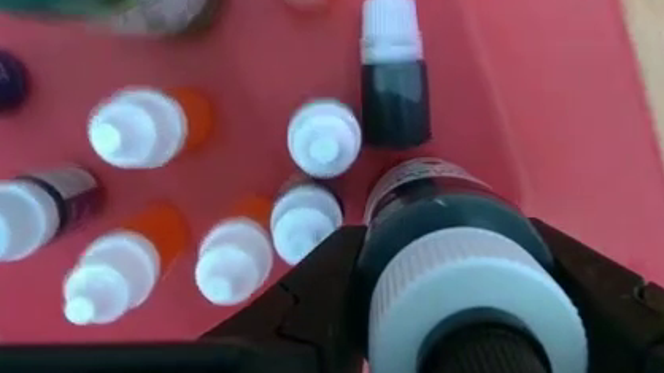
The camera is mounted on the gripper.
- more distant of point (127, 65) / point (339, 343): point (127, 65)
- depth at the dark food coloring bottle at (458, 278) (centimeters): 6
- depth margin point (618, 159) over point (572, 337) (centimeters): 9
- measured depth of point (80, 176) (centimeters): 15
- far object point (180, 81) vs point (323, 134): point (180, 81)
